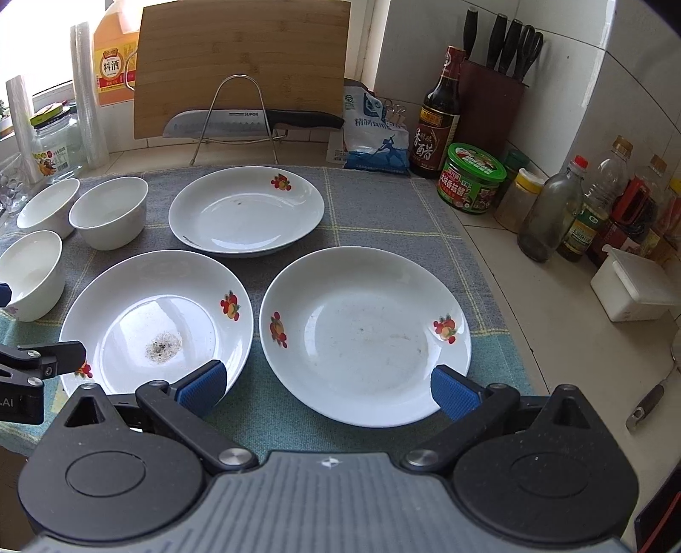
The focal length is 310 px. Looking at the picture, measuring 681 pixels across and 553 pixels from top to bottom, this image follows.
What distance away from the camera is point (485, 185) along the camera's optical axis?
1.370ft

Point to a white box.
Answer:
(634, 289)

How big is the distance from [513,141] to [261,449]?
1.981ft

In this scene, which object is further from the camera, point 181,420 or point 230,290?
point 230,290

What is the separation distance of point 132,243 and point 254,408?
0.253 m

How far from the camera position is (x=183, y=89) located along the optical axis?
394 millimetres

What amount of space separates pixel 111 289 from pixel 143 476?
0.276 m

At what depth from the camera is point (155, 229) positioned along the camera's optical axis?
1.145 ft

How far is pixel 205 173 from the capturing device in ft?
1.441

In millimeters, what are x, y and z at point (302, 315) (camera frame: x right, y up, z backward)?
(-24, -20, -283)

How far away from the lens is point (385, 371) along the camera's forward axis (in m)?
0.258

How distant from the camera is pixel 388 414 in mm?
220

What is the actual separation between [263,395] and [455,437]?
0.199m

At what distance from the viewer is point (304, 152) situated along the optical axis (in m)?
0.530

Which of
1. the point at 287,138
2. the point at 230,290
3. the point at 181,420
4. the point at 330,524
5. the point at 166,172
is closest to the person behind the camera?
the point at 330,524

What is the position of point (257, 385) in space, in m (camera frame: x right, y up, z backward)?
(-0.057, -0.074, -0.241)

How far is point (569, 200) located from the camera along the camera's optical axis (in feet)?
1.069
